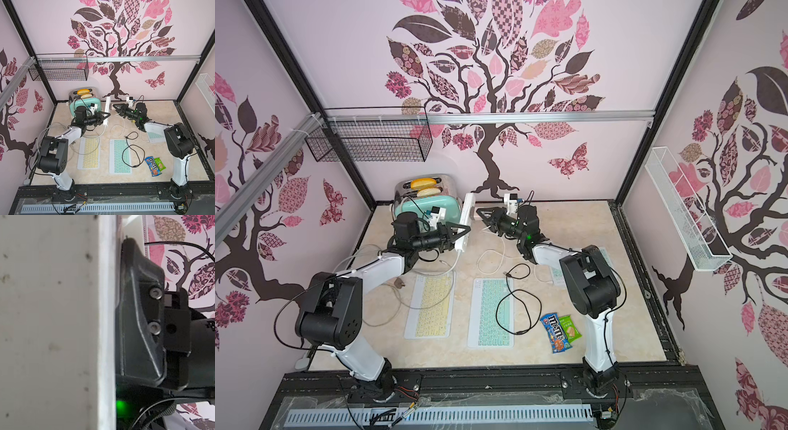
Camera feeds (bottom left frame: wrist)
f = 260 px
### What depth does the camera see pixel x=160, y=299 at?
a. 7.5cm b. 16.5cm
b

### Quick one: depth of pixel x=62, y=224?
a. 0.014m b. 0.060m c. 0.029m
b

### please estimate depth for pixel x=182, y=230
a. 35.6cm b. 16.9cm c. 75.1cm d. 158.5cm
c

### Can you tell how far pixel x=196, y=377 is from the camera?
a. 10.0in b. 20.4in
a

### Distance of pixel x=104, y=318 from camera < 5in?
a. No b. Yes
b

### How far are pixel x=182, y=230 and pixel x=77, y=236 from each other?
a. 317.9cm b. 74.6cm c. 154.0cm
b

